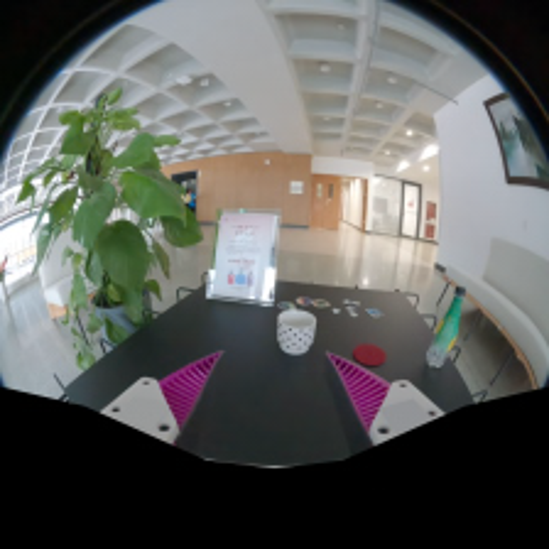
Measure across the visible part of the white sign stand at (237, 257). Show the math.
True span ≈ 21.4 cm
Edges: (215, 256), (274, 260)
Span in pixels = √((274 − 215)² + (260 − 256)²) = 59 px
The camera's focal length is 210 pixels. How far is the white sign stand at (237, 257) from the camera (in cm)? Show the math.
Depth = focal length × true span / span in pixels = 210 × 21.4 / 59 = 76.2 cm
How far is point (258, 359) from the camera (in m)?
0.460
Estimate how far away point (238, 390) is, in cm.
36.0
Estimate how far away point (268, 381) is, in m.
0.392
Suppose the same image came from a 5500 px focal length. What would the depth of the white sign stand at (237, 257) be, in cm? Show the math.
Depth = focal length × true span / span in pixels = 5500 × 21.4 / 59 = 1994.9 cm
